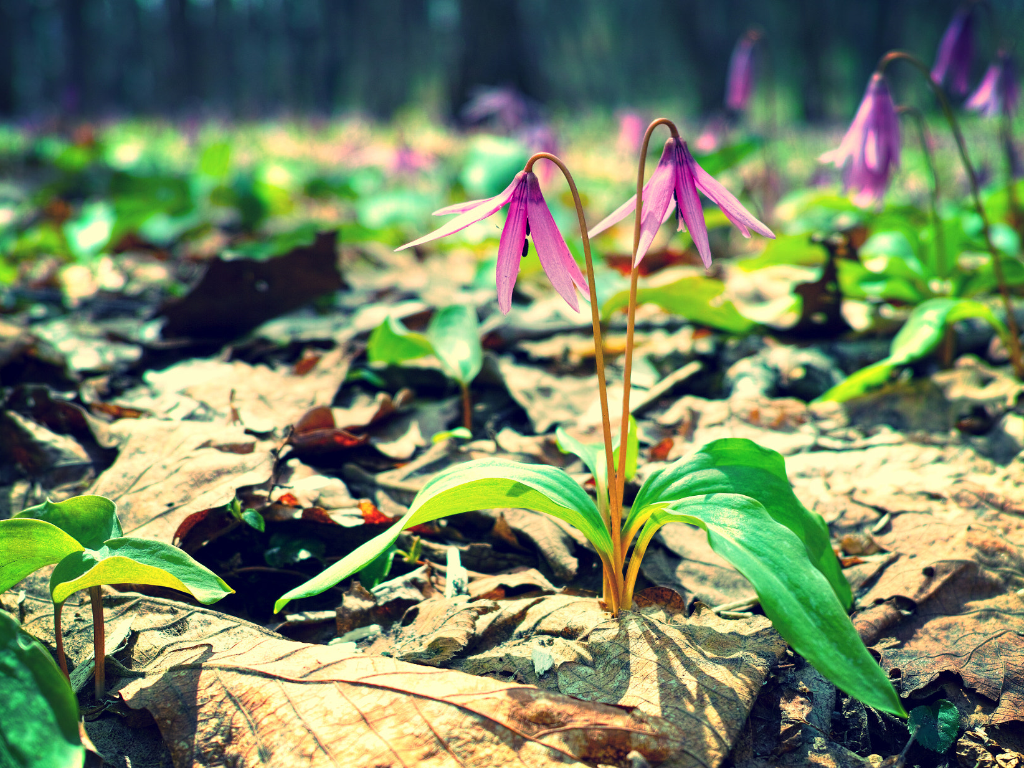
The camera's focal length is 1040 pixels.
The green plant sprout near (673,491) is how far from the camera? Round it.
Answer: 33 cm
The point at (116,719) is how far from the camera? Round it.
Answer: 31 cm
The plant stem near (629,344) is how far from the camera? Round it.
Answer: 33 cm
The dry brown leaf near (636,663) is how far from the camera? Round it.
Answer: 32 cm
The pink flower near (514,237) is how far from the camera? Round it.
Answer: 32 cm
